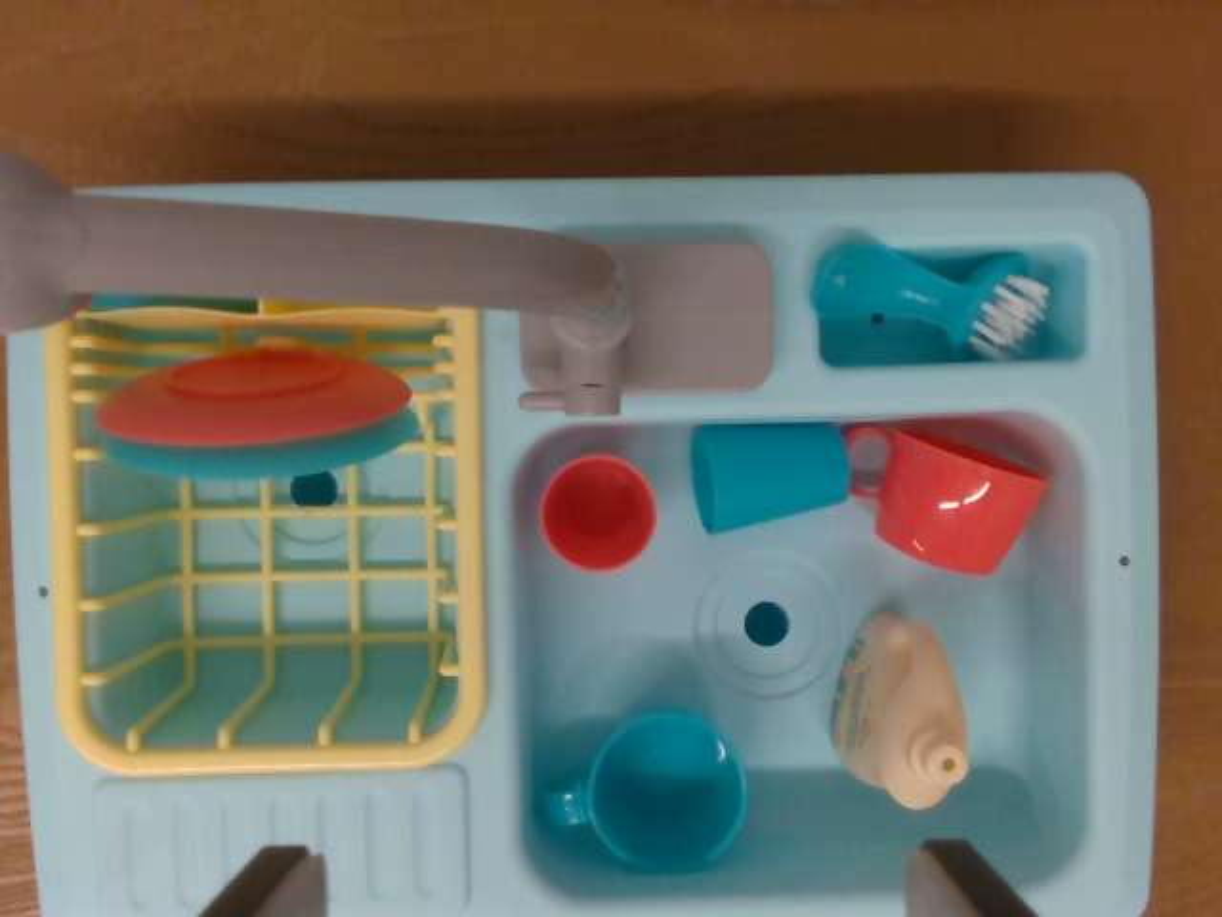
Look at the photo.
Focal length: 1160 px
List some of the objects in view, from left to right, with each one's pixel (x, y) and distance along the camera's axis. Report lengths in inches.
yellow dish rack: [201, 627]; 17.8 in
red plate: [285, 394]; 14.3 in
teal plate: [302, 457]; 13.3 in
red cup: [598, 512]; 18.1 in
grey toy faucet: [598, 325]; 12.7 in
teal cup: [667, 793]; 18.0 in
teal cup: [741, 474]; 16.6 in
beige soap bottle: [900, 719]; 15.4 in
red cup: [944, 503]; 16.4 in
teal scrub brush: [993, 314]; 16.1 in
light blue toy sink: [1054, 654]; 17.0 in

